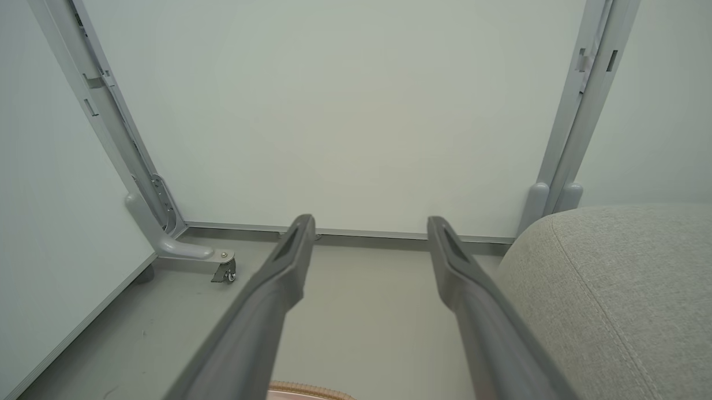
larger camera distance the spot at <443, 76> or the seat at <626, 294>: the spot at <443, 76>
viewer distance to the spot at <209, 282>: 0.69 m
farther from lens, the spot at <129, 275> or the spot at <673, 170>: the spot at <129, 275>
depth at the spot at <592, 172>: 0.54 m
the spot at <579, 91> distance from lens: 0.48 m
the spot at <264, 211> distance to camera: 0.73 m
